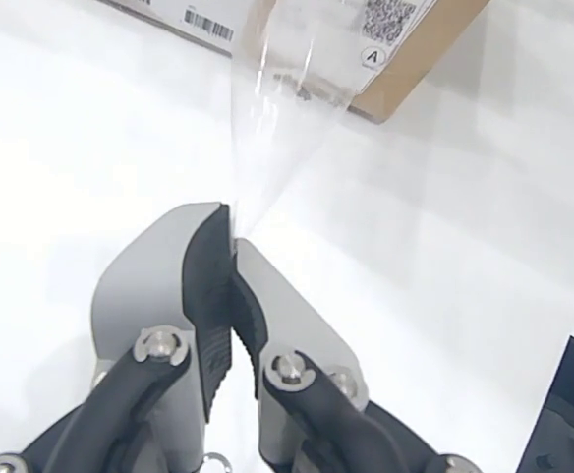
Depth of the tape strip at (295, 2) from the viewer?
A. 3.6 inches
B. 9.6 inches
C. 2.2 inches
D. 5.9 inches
D.
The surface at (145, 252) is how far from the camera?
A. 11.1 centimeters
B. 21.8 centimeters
A.
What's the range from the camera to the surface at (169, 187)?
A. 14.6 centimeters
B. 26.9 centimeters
B.
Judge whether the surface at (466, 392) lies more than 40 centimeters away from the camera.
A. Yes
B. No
B.
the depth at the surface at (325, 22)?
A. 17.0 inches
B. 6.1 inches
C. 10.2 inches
B.
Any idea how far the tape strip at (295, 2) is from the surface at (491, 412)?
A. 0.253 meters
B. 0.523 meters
A.
